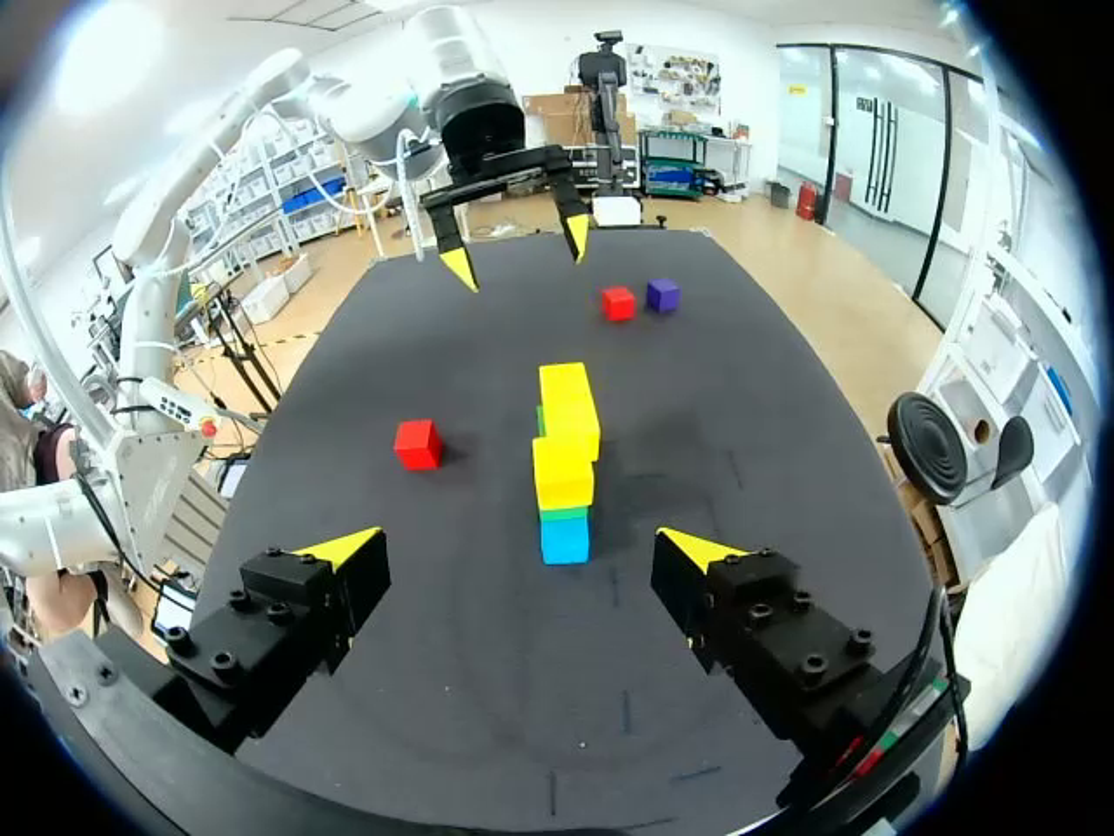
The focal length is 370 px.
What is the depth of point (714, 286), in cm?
47.3
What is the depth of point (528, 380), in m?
0.371
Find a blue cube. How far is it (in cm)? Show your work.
Location: (563, 535)
Edges: (542, 539), (589, 539)
Size in pixels = 589 - 542 = 47 px
Actual size ≈ 3.0 cm
Depth = focal length × actual size / size in pixels = 370 × 3.0 / 47 = 23.6 cm
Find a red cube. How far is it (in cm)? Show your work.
Location: (415, 439)
Edges: (417, 420), (417, 469)
Size in pixels = 469 - 420 = 49 px
Actual size ≈ 4.1 cm
Depth = focal length × actual size / size in pixels = 370 × 4.1 / 49 = 31.0 cm
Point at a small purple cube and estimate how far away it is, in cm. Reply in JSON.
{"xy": [664, 295], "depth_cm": 41.8}
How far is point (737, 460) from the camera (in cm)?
27.5
